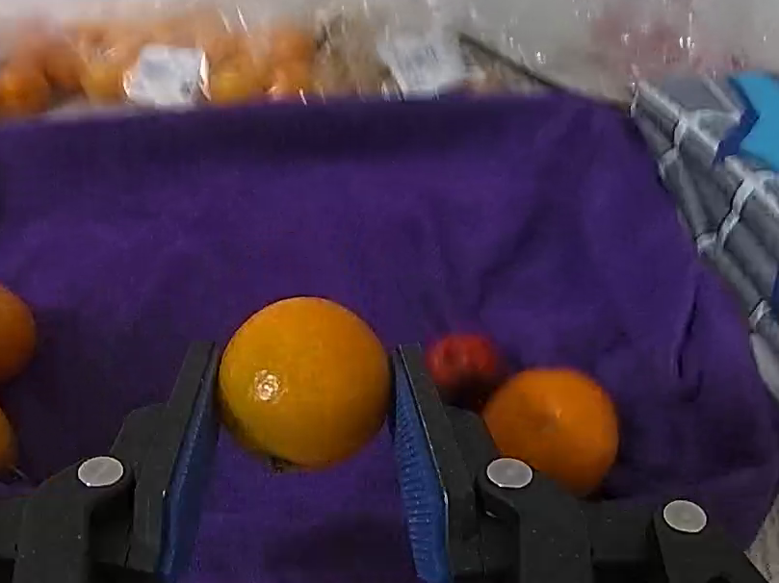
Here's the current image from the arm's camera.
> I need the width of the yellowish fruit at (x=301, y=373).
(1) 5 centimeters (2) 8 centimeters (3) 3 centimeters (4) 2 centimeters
(3)
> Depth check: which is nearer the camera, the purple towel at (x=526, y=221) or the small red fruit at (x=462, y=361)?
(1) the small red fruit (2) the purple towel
(1)
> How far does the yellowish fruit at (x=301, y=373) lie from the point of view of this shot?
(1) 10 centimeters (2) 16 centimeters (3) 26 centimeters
(1)
